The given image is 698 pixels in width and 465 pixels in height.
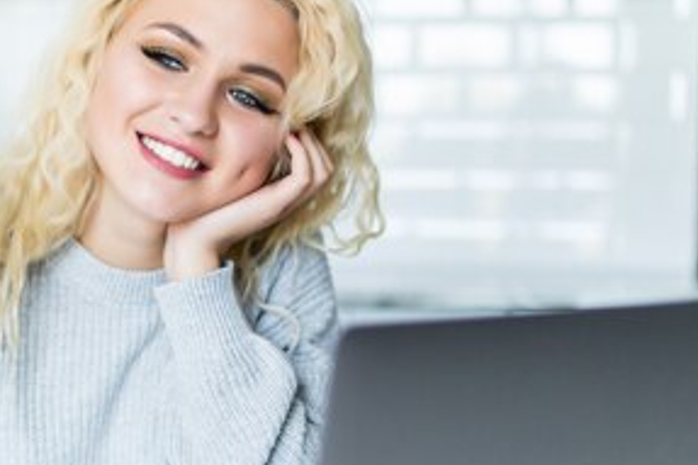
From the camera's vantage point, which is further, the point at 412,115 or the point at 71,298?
the point at 412,115

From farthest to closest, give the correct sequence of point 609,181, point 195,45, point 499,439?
point 609,181 → point 195,45 → point 499,439

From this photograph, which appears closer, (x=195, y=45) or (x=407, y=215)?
(x=195, y=45)

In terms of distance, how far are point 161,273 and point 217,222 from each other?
0.35 feet

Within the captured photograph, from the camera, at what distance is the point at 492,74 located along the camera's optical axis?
9.84ft

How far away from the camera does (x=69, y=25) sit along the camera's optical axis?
142 cm

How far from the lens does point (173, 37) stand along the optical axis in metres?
1.30

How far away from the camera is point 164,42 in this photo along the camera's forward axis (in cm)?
130

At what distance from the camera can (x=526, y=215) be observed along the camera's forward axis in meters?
2.99

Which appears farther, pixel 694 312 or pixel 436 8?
pixel 436 8

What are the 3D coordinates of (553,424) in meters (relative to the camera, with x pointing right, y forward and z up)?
(0.09, 0.67, -0.08)

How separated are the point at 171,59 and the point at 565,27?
1.79m

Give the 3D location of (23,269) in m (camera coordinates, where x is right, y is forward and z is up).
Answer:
(-0.28, 1.30, -0.03)

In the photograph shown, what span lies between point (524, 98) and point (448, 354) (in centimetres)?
242

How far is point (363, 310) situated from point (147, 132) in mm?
1219

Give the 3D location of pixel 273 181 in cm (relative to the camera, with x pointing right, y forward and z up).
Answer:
(-7, 143, 5)

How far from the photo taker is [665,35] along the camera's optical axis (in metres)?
3.00

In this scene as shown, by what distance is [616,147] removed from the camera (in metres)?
2.99

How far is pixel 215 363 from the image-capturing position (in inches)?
47.6

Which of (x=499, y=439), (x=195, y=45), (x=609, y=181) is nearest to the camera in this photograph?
(x=499, y=439)

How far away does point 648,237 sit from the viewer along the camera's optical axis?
9.83 ft

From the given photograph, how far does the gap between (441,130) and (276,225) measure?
5.16 feet

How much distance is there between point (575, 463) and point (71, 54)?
823mm
